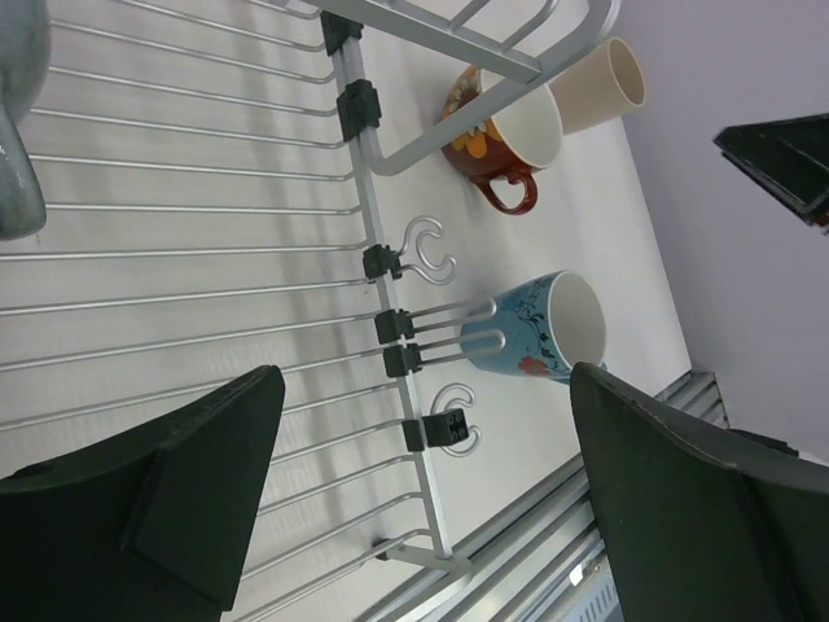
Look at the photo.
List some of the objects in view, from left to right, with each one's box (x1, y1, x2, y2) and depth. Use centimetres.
- metal dish rack: [0, 0, 618, 622]; 32.0 cm
- brown floral mug: [442, 66, 563, 215]; 48.8 cm
- blue floral cup: [461, 271, 606, 385]; 43.5 cm
- beige cup: [551, 38, 645, 133]; 52.4 cm

